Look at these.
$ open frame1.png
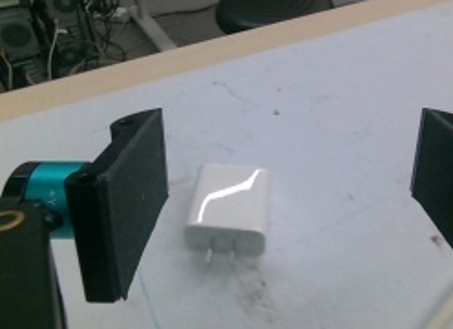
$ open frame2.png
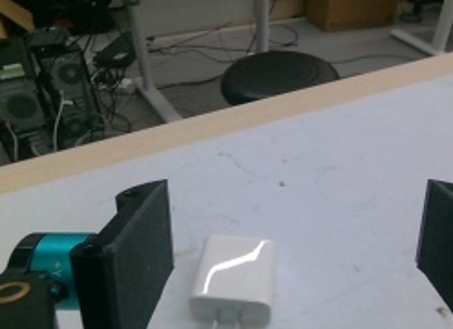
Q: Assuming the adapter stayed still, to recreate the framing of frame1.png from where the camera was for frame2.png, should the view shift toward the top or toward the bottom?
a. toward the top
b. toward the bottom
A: b
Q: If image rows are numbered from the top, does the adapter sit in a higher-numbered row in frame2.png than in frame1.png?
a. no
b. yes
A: b
